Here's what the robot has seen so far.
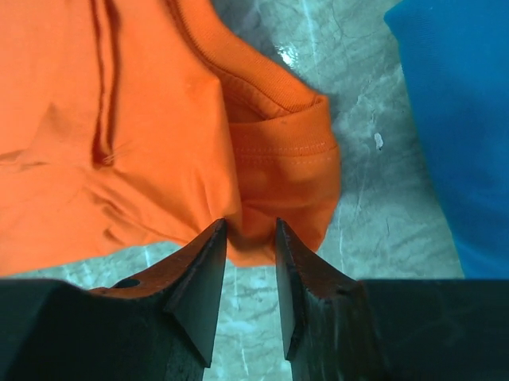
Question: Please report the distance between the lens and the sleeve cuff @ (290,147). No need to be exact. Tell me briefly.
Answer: The sleeve cuff @ (290,147) sits about 153 millimetres away.

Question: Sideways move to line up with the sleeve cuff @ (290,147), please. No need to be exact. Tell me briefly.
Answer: Close to 20 millimetres to the right.

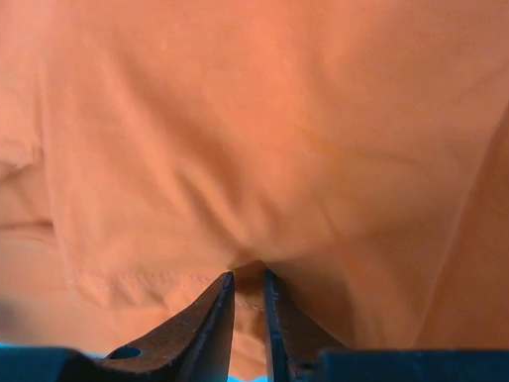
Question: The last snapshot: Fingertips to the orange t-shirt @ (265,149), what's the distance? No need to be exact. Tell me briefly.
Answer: Roughly 54 millimetres.

